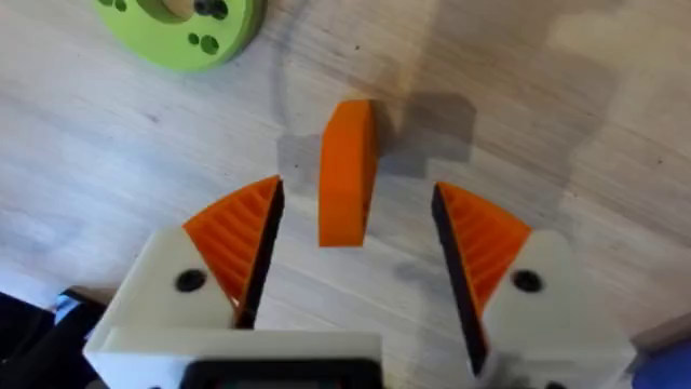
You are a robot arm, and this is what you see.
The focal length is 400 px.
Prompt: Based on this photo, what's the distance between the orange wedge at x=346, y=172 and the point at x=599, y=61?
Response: 0.146 m

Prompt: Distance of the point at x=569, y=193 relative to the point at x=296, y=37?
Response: 0.185 m

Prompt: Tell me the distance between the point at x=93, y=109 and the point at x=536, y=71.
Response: 0.270 m

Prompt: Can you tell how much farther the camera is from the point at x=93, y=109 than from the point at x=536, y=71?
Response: 0.045 m

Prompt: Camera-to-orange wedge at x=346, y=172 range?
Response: 0.177 m

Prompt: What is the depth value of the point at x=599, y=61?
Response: 0.204 m

